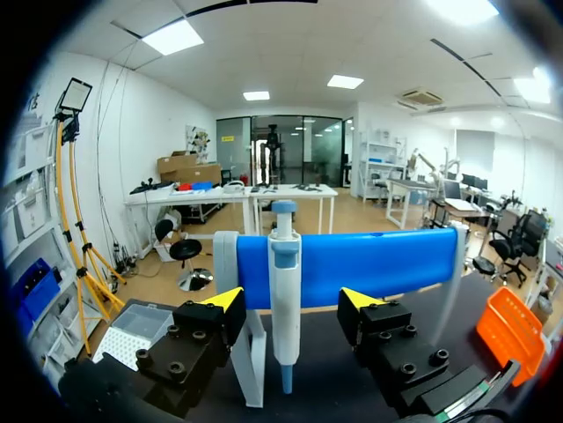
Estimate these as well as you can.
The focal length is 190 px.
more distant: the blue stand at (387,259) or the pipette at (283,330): blue stand
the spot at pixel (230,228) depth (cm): 279
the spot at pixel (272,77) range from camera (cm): 280
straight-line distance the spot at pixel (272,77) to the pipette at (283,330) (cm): 389
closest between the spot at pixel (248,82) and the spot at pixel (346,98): spot at pixel (248,82)
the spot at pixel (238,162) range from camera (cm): 546
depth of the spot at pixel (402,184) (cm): 254
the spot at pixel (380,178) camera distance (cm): 410
